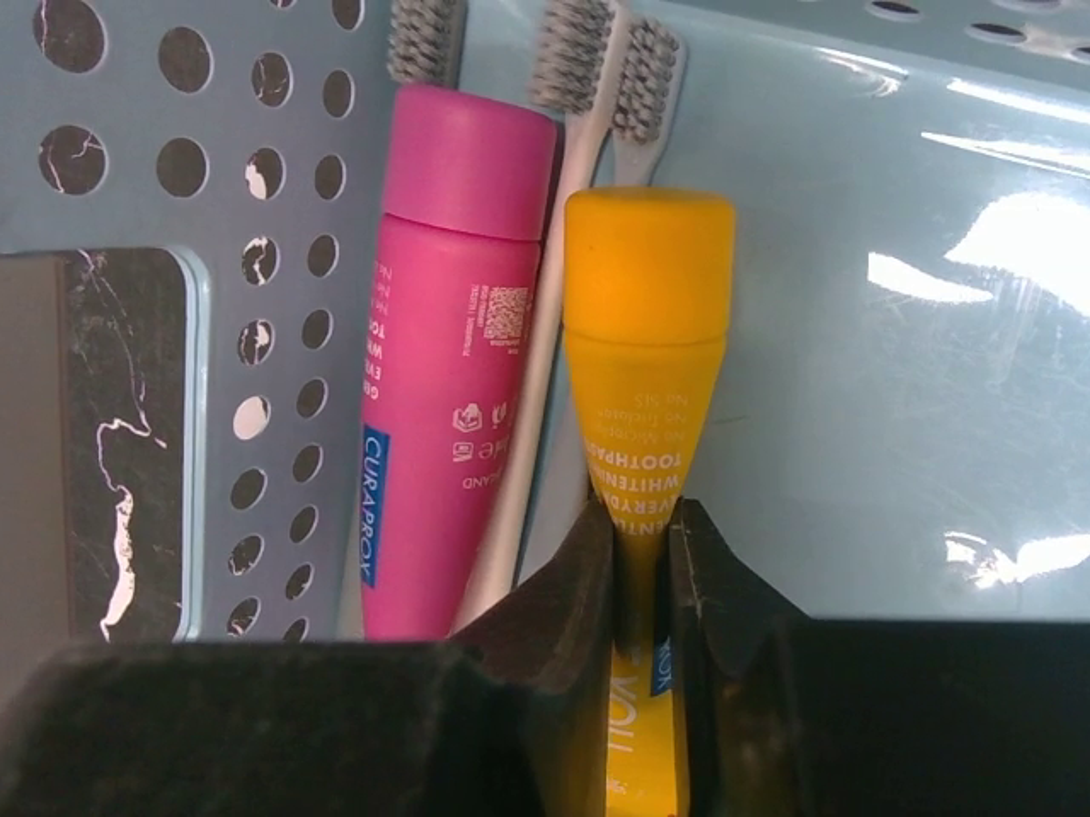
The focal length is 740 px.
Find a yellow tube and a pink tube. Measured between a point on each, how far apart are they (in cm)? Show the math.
Yellow tube: at (651, 237), depth ≈ 11.2 cm
Pink tube: at (470, 157), depth ≈ 12.0 cm
Gap across the image ≈ 3.3 cm
Depth gap = 12.0 - 11.2 = 0.8 cm
Straight-line distance = sqrt(gap across the image^2 + depth gap^2) = sqrt(3.3^2 + 0.8^2) = 3.4 cm
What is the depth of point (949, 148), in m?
0.127
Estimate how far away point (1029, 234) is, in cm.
12.8
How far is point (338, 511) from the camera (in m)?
0.160
